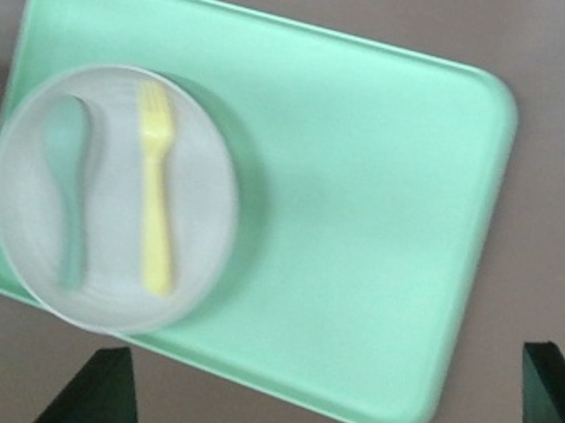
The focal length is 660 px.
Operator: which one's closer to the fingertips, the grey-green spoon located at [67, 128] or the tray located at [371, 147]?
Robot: the tray
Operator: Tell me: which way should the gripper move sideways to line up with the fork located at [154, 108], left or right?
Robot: left
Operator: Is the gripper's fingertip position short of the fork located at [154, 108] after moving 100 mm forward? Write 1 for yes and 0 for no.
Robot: 1
